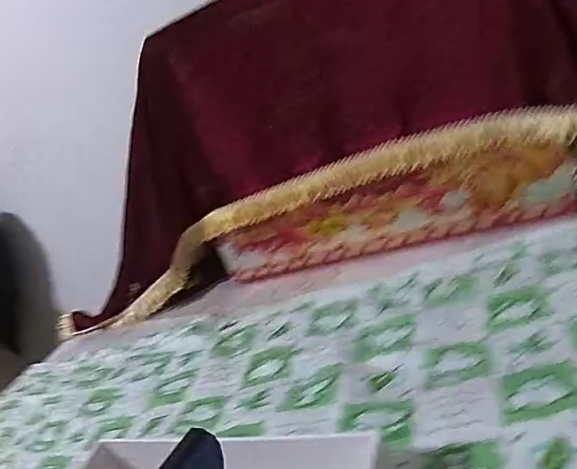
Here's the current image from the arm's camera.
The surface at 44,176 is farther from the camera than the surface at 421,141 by 53.8 centimetres.
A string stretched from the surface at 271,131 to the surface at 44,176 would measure 69.9 centimetres.
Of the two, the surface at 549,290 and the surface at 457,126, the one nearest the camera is the surface at 549,290.
